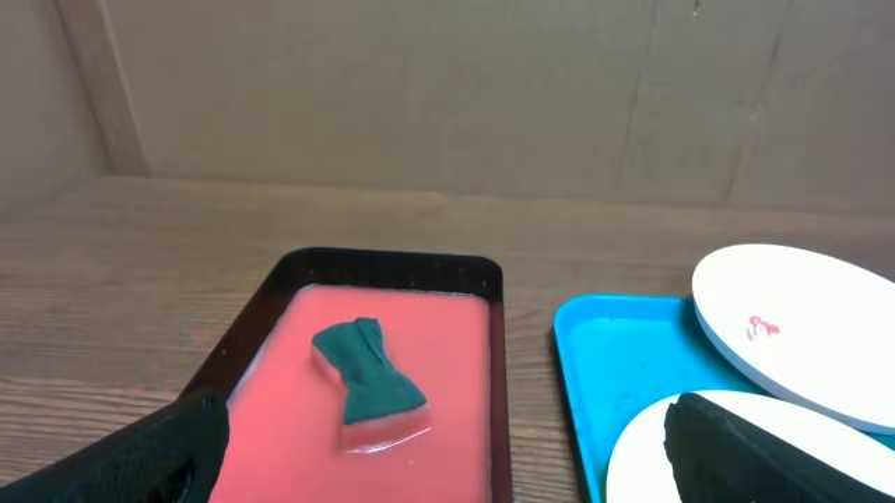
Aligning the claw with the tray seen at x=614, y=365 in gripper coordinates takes 12.3 cm to the right and 15.0 cm down.
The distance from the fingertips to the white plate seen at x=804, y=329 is 38.8 cm.
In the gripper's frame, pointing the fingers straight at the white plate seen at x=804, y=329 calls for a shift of 28.3 cm to the right and 14.0 cm down.
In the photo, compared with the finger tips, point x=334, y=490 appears lower.
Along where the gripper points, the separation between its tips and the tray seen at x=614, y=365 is 19.4 cm.
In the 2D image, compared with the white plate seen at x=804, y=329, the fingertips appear lower.
